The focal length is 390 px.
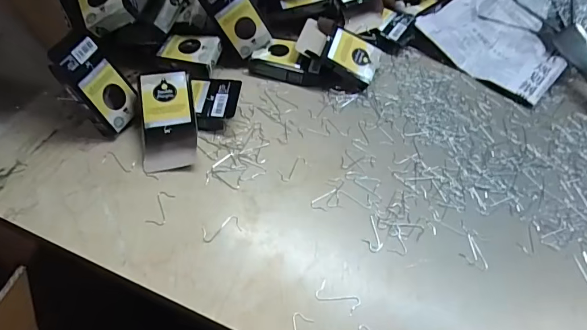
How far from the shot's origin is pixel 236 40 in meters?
0.469

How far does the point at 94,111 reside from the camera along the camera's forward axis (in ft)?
1.262

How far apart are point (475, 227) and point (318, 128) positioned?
7.44 inches

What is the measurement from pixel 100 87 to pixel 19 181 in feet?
0.381

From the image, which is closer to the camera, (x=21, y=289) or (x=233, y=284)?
(x=233, y=284)

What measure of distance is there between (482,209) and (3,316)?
17.79 inches

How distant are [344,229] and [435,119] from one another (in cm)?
18.8

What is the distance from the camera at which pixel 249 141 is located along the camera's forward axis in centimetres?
41.9

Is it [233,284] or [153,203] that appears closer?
[233,284]

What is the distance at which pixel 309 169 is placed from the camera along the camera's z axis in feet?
1.324

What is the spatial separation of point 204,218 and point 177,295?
7.3 cm

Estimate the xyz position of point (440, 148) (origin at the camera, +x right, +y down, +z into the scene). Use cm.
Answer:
(16.1, -1.8, 43.0)

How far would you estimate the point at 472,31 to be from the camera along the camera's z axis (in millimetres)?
532

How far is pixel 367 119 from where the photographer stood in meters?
0.452

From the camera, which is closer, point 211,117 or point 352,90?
point 211,117

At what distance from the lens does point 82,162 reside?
388mm

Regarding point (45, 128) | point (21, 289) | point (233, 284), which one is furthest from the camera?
point (45, 128)

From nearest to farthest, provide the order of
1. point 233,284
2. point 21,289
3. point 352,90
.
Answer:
point 233,284 → point 21,289 → point 352,90

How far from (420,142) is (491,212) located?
0.335 ft

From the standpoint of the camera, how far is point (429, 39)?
1.694 ft

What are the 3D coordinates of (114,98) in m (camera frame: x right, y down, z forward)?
(-0.190, -0.071, 0.416)

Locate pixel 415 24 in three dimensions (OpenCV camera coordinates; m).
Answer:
(0.164, -0.189, 0.528)

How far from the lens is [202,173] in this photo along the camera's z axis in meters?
0.392
